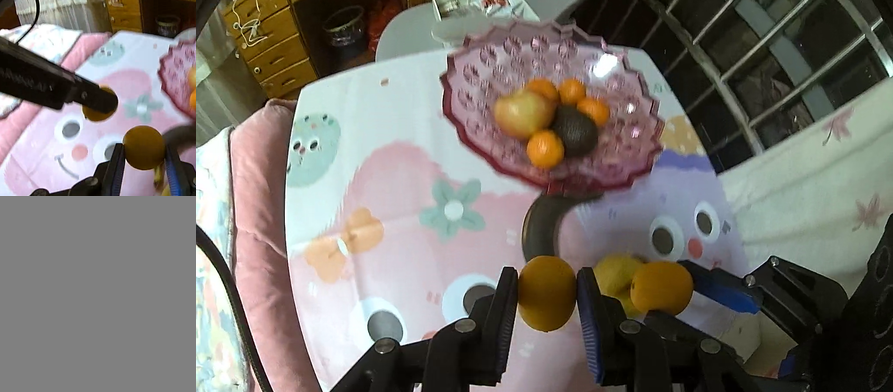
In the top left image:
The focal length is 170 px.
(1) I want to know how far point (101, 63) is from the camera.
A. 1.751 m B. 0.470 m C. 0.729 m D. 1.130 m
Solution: B
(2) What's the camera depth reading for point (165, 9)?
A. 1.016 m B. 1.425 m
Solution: B
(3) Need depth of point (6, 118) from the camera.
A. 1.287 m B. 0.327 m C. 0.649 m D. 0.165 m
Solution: C
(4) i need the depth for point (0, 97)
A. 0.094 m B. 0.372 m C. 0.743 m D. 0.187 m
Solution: C
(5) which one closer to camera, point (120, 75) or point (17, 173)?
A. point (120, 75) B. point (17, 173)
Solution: B
